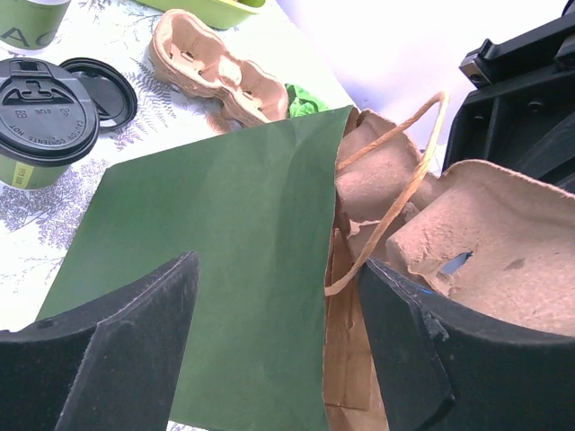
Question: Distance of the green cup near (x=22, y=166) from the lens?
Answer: Approximately 283 millimeters

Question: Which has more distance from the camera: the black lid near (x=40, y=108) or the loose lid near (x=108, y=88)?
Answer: The loose lid

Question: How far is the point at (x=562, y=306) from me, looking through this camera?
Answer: Approximately 95 millimeters

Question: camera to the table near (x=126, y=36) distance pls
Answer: Approximately 479 millimeters

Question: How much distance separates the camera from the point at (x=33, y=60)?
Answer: Approximately 279 millimeters

